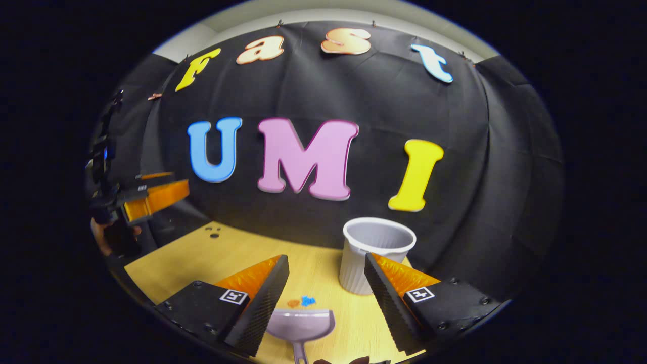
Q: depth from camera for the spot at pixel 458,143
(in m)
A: Approximately 0.523 metres
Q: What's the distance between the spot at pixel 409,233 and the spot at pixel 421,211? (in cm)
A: Approximately 23.1 centimetres
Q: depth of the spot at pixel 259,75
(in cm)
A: Approximately 51.1 centimetres
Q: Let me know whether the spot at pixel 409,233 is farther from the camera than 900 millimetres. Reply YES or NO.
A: NO
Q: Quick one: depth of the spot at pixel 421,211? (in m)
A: Approximately 0.618 metres
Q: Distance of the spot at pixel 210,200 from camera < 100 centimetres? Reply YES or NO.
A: YES
